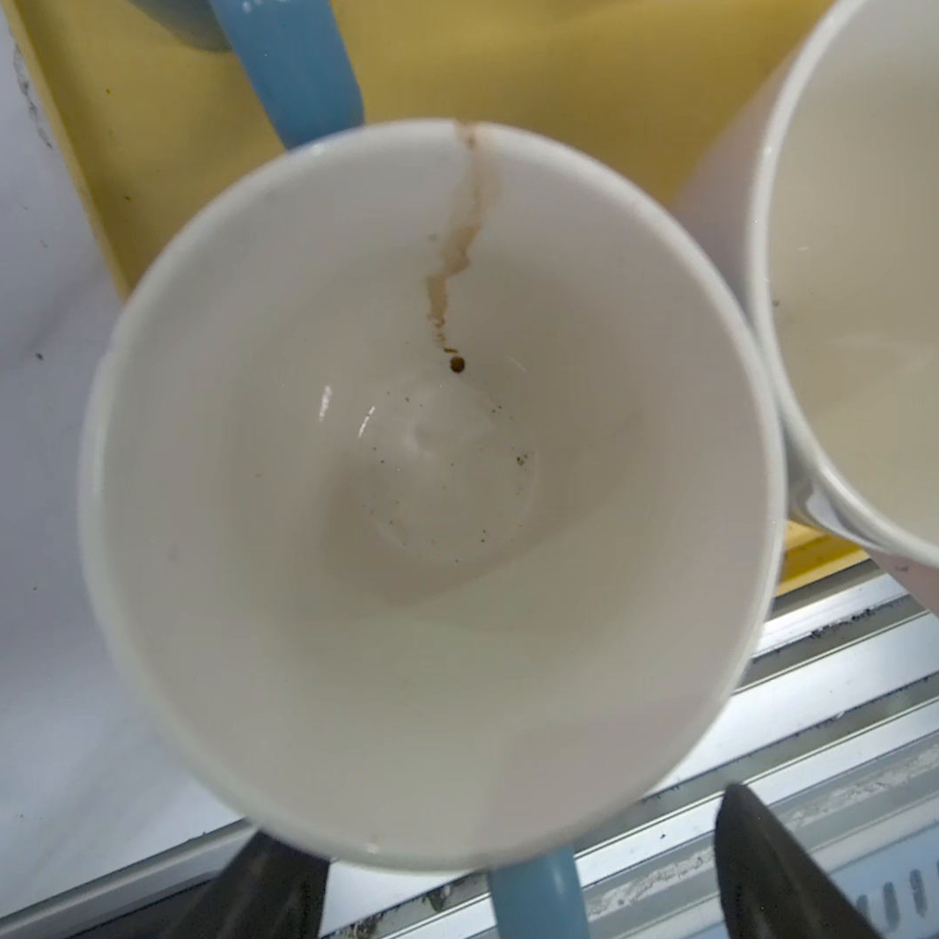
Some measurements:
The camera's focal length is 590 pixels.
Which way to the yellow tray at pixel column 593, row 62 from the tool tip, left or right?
right
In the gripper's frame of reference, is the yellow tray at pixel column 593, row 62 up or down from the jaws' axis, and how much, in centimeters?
up 11.2 centimetres
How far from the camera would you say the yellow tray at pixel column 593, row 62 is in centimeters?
16.7 centimetres
